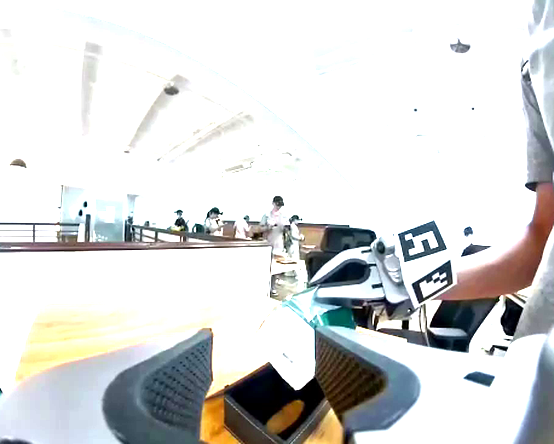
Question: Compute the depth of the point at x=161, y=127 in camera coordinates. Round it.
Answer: 13 ft

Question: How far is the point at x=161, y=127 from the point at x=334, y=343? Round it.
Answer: 18 ft

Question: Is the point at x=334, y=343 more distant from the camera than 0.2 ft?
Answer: yes

